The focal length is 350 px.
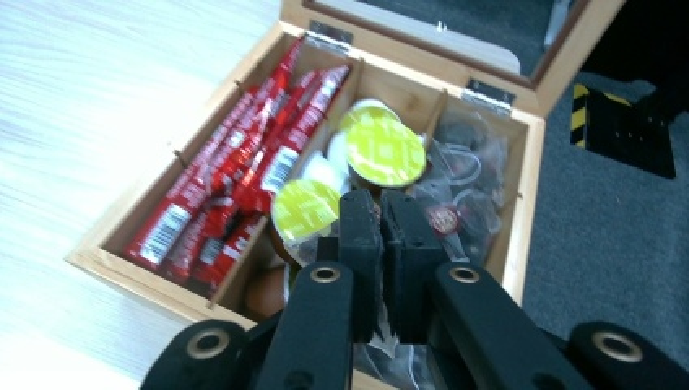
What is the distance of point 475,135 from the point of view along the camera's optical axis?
276 millimetres

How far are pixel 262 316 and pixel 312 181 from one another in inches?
3.26

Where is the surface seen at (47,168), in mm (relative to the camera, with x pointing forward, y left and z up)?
(281, 237, 21)

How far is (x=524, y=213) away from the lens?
0.223 metres

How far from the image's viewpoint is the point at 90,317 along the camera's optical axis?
0.231 meters

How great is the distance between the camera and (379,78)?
285 mm

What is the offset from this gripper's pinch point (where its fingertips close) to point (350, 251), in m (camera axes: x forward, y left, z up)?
(-0.034, 0.007, -0.006)

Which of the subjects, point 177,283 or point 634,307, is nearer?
point 177,283

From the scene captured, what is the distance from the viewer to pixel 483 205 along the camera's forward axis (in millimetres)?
231

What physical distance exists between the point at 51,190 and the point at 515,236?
0.338m

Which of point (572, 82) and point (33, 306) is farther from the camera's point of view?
point (572, 82)

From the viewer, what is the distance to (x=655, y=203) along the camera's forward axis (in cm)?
115.1

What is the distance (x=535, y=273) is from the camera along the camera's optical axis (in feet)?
3.210

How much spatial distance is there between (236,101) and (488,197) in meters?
0.186

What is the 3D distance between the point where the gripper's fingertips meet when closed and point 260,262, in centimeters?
12.5

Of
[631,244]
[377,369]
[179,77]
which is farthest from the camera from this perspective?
[631,244]

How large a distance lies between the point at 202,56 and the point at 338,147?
20.5 cm

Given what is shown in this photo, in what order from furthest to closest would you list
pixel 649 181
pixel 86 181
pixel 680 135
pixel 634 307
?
pixel 680 135 > pixel 649 181 > pixel 634 307 > pixel 86 181

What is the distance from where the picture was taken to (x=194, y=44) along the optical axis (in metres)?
0.371

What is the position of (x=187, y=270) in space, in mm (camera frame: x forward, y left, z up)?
(210, 93, -45)

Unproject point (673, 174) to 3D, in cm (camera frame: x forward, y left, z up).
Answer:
(121.4, -114.0, 6.9)

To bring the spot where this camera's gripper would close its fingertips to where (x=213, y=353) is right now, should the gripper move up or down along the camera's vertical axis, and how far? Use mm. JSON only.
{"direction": "down", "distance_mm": 18}

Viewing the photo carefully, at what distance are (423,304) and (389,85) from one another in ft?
0.780

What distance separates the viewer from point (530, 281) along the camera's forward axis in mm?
965

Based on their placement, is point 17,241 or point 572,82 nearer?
point 17,241

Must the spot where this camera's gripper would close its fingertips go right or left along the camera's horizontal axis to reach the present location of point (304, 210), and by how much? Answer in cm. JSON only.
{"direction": "left", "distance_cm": 3.1}
